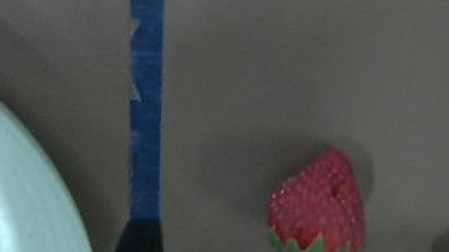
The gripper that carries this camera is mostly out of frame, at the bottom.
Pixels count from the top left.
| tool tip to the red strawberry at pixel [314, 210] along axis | 1.3 inches |
